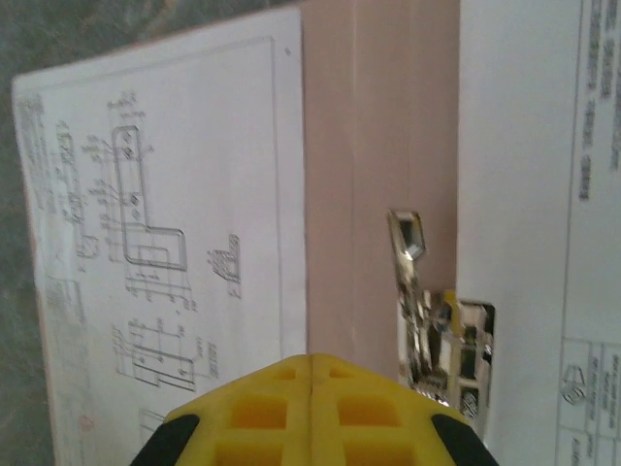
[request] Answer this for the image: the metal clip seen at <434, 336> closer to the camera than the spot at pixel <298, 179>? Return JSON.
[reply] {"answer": true}
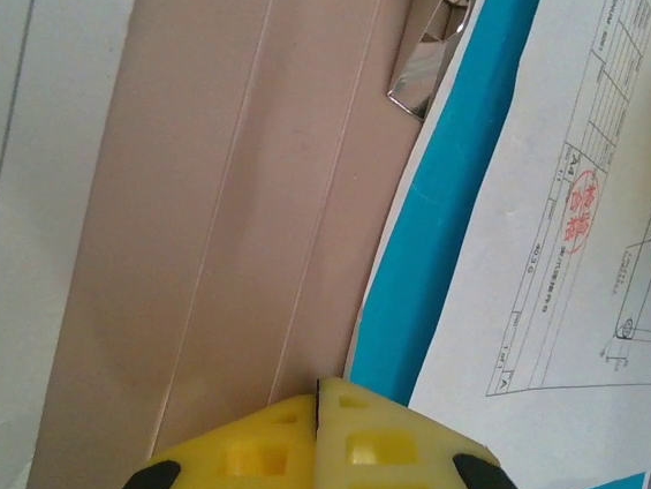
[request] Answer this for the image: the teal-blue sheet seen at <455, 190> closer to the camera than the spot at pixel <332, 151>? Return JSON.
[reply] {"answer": false}
